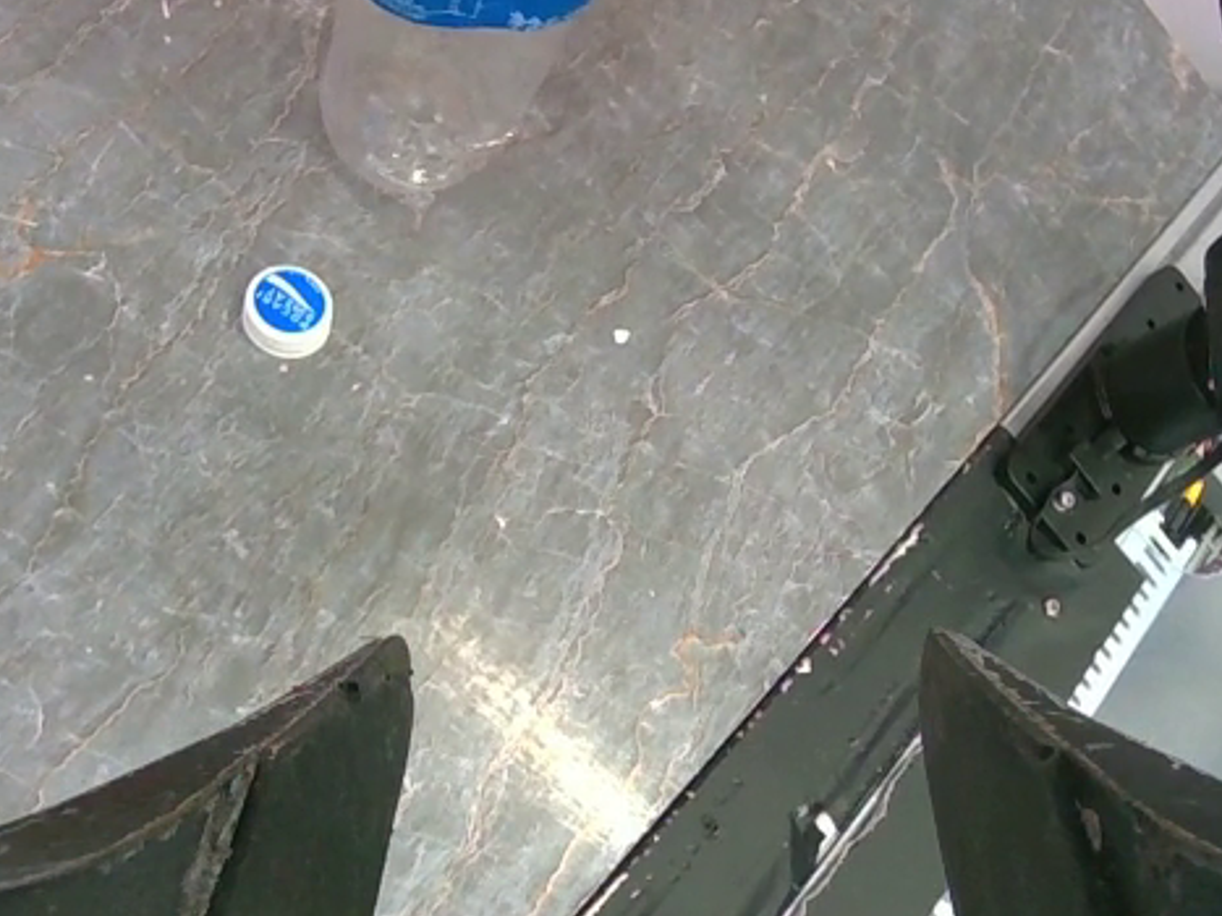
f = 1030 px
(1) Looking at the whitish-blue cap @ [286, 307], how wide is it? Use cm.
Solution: I'd estimate 3 cm.
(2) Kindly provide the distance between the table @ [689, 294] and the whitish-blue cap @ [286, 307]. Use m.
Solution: Looks like 0.17 m.
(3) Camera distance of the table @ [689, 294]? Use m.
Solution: About 0.45 m from the camera.
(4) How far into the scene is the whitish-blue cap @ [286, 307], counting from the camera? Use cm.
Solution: That's 36 cm.
